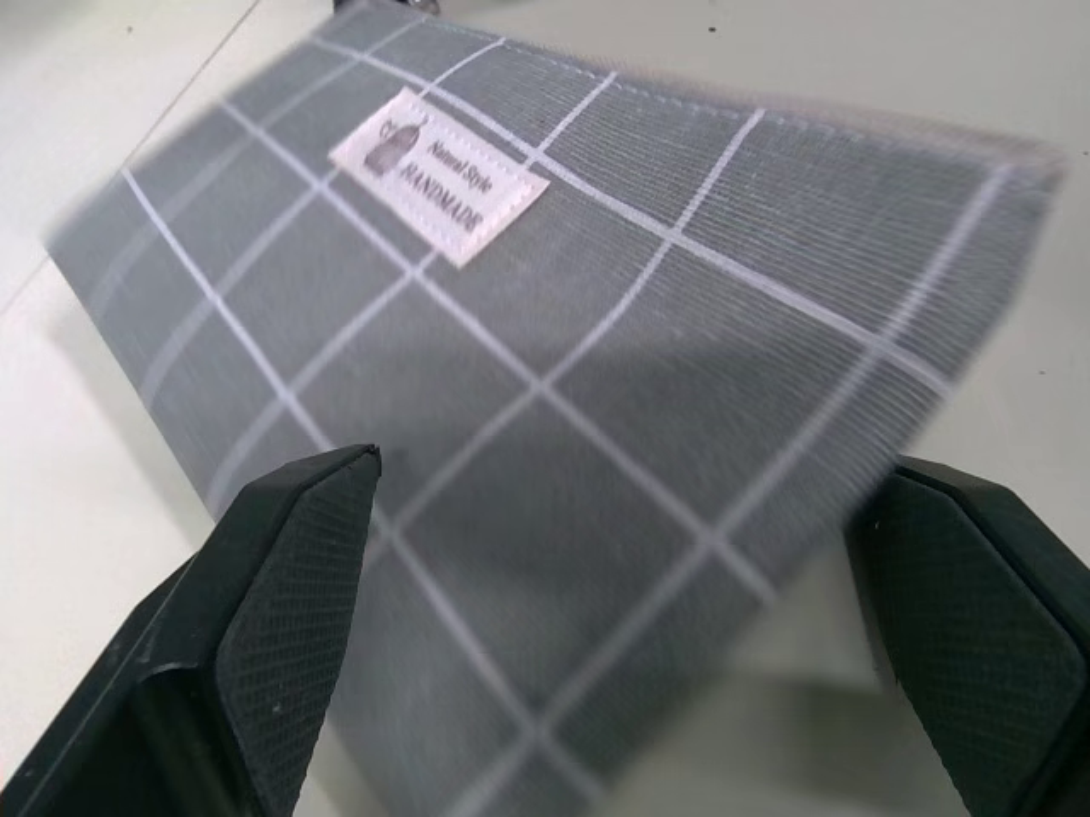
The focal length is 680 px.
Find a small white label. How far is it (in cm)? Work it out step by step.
Position in the image: (436, 174)
Edge pixels: (400, 216), (471, 131)
Apparent span = sqrt((471 - 400)^2 + (216 - 131)^2) = 111 px
True span ≈ 2.3 cm
Depth = focal length * true span / apparent span = 680 * 2.3 / 111 = 14.1 cm
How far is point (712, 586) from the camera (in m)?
0.081
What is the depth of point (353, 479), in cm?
8.8
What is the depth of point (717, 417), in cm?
8.8
